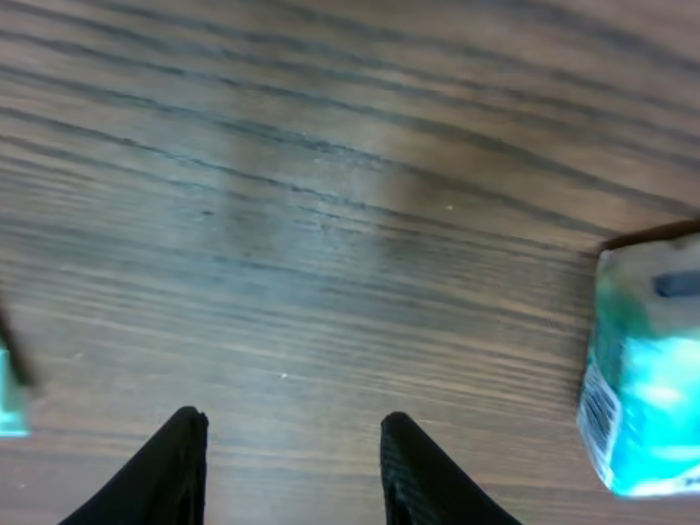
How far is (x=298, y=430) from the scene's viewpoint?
0.161m

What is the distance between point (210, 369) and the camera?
5.29 inches

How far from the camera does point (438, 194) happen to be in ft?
0.304

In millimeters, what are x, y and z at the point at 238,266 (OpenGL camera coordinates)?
(-25, -1, -105)

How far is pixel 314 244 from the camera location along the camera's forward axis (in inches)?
3.97

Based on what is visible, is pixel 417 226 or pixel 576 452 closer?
pixel 417 226

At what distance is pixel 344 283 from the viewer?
110 mm

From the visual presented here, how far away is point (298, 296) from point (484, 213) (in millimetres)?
46

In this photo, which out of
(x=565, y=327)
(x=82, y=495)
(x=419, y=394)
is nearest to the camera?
(x=565, y=327)

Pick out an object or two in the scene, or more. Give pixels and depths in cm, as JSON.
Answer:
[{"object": "box", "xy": [683, 350], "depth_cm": 9.0}]

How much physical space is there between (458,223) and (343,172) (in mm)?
26

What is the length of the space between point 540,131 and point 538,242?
26 millimetres

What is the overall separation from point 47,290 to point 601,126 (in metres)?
0.124

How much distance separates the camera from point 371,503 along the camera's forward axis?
0.207 metres

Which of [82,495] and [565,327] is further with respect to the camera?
[82,495]

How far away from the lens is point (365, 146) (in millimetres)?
85

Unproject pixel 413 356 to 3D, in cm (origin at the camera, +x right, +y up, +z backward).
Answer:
(1.7, -2.5, -13.0)

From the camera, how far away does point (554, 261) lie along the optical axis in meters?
0.106
